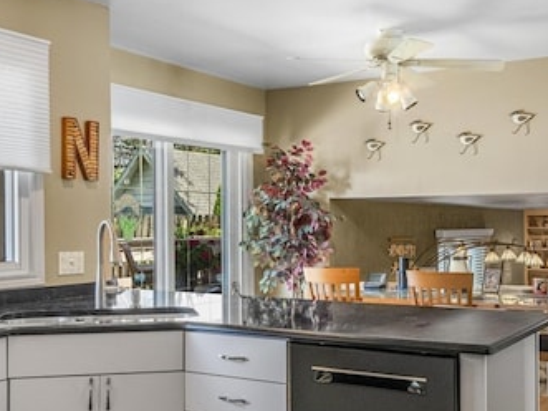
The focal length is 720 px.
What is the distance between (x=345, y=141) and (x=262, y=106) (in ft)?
2.55

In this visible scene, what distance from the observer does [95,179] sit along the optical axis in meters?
3.70

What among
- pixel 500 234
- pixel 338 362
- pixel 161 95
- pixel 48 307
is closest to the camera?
pixel 338 362

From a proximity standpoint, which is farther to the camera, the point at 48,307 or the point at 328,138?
the point at 328,138

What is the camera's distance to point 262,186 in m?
5.40

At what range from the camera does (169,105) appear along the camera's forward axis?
15.9 feet

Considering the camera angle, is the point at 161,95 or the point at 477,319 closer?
the point at 477,319

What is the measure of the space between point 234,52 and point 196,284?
5.61 feet

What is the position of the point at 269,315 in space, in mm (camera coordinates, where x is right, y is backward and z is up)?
(-18, -2817, -431)

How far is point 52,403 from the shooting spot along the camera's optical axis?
2.68 metres

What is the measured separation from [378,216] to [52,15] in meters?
3.40

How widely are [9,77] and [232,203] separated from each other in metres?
2.59

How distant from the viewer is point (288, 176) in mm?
5400

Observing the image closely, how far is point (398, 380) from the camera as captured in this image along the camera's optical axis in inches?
87.8

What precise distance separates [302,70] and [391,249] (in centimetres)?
202

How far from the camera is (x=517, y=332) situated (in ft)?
7.75

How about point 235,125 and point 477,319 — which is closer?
point 477,319

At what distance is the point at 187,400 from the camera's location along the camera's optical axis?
2.74 meters

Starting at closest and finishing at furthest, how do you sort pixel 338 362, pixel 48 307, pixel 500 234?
pixel 338 362
pixel 48 307
pixel 500 234

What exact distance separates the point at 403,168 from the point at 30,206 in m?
2.73

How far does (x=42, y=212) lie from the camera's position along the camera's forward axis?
3.45 meters

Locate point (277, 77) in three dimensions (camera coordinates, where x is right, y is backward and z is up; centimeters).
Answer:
(3, -532, 94)

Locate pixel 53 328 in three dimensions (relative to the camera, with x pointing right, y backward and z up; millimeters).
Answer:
(-815, -2713, -459)
